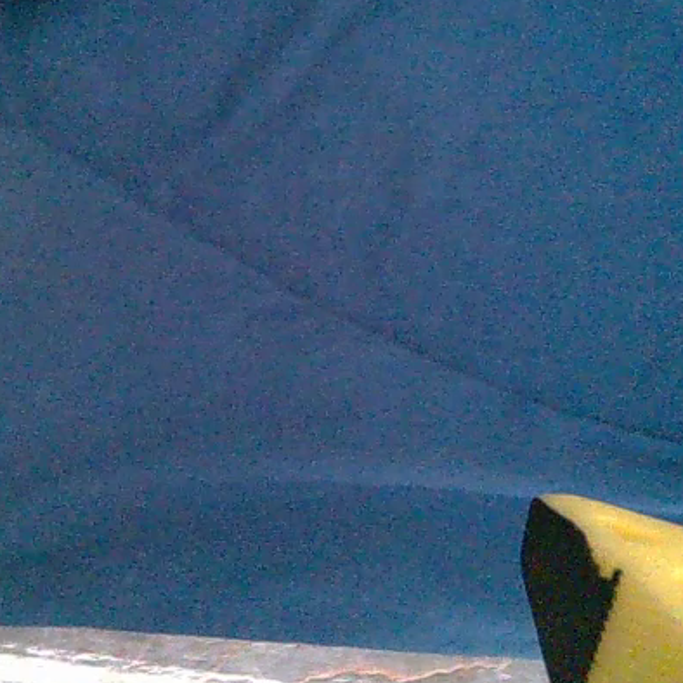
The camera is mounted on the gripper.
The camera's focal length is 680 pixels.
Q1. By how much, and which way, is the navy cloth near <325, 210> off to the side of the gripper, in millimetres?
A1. 24mm right

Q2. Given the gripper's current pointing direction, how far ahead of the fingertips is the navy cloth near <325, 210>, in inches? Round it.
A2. ~6in

